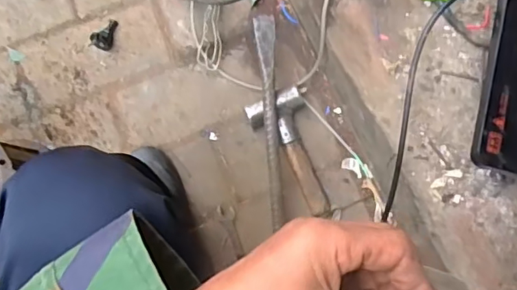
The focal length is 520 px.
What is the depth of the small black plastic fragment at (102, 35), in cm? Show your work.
Edges: (110, 20), (109, 51)
Real size ≈ 5.0 cm
Size in the image = sqrt((110 - 109)^2 + (51 - 20)^2) = 31 px
Depth = focal length * real size / size in the image = 520 * 5.0 / 31 = 83.9 cm
